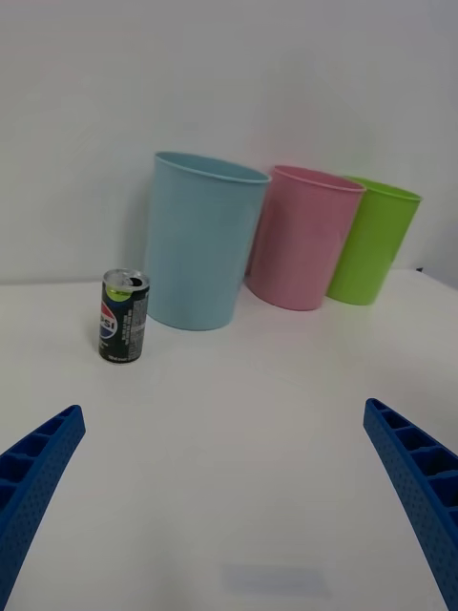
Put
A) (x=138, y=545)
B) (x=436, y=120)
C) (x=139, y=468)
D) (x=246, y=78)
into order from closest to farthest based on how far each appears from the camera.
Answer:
1. (x=138, y=545)
2. (x=139, y=468)
3. (x=246, y=78)
4. (x=436, y=120)

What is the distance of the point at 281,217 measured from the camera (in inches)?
24.27

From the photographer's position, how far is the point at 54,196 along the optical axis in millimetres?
532

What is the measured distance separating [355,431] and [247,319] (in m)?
0.255

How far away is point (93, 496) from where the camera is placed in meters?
0.293

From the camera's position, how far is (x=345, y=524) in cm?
31.4

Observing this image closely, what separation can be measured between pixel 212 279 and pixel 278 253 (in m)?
0.177

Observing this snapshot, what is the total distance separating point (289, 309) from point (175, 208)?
0.982ft

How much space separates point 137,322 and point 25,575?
0.817ft

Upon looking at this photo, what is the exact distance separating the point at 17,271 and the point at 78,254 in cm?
9.1

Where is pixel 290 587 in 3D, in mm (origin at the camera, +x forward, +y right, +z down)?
(263, 45, 198)

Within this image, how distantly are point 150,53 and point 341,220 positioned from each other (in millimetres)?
366

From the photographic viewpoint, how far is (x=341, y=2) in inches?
23.23

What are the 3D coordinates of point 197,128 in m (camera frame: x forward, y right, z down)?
(0.581, -0.046, -0.278)

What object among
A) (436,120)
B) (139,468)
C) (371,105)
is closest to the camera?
(139,468)

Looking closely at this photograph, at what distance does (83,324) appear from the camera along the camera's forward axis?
1.678 ft

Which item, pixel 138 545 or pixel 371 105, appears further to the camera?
pixel 371 105

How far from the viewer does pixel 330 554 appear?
290mm

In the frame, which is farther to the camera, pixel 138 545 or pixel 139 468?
pixel 139 468

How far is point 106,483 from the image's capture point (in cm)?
30.5

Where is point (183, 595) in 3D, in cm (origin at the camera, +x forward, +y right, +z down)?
(24.6, -2.9, 19.0)

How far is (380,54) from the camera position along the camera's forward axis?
2.187ft

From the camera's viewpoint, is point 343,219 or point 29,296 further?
point 343,219
